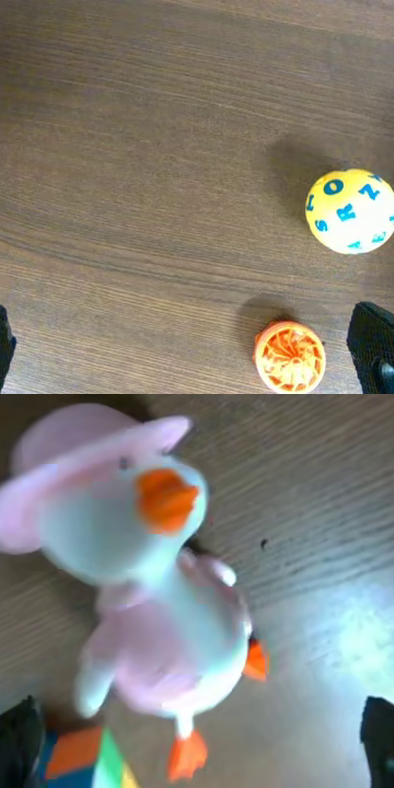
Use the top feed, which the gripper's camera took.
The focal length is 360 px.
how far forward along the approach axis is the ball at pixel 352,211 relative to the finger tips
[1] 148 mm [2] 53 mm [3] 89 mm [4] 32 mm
1
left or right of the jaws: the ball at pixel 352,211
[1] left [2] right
2
